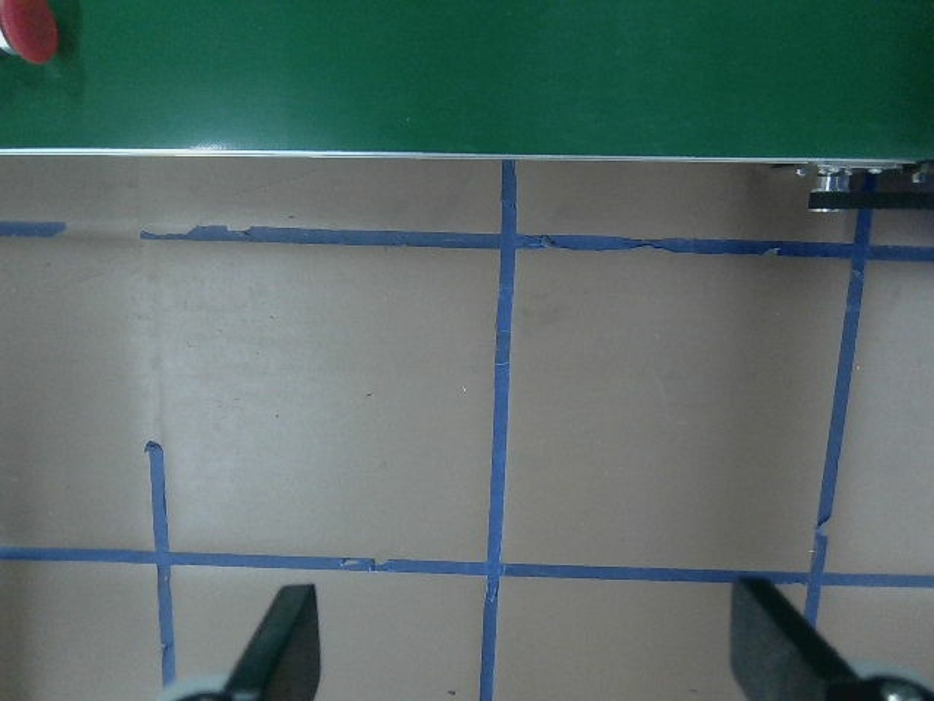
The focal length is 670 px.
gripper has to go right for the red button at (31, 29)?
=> Nope
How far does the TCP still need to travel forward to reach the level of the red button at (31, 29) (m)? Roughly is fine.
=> 0.22
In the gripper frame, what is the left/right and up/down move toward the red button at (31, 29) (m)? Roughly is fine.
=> left: 0.25; up: 0.21
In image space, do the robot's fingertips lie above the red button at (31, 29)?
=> Nope
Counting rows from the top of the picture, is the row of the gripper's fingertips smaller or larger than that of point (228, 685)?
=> Smaller
